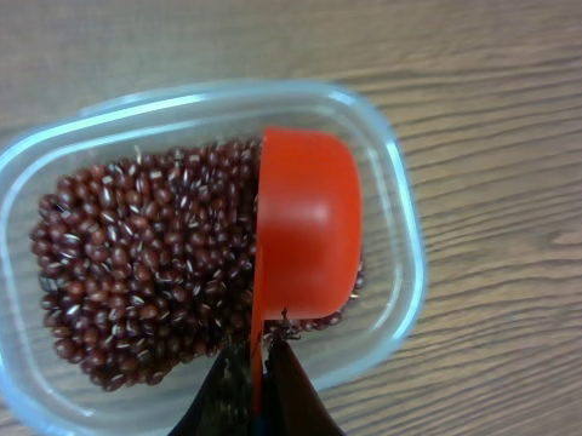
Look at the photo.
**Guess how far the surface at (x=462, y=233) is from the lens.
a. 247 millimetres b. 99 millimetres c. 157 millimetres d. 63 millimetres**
a

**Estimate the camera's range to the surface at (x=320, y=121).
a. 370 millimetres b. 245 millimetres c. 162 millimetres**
c

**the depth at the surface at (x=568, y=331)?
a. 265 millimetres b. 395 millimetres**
a

